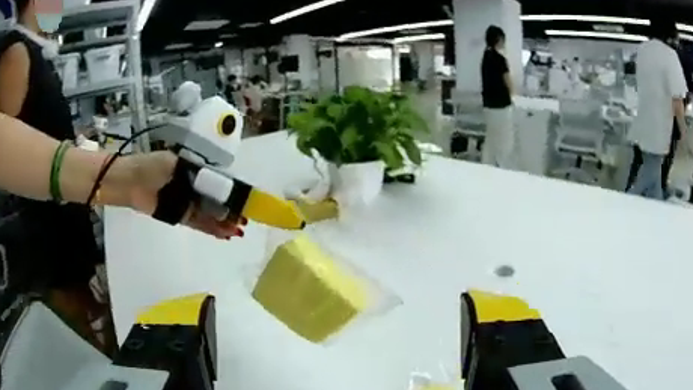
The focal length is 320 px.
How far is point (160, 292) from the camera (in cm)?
50.2
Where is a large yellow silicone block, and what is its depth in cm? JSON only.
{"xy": [303, 285], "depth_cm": 23.5}
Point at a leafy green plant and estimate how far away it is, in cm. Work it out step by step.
Position in the image: (360, 125)
Edges: (290, 118), (414, 132)
Size in pixels = √((414 − 290)² + (132 − 118)²) = 125 px
Physical size ≈ 32.3 cm
Distance = focal length × physical size ÷ size in pixels = 320 × 32.3 ÷ 125 = 82.7 cm
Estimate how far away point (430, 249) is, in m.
0.62
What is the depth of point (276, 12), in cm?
539.1
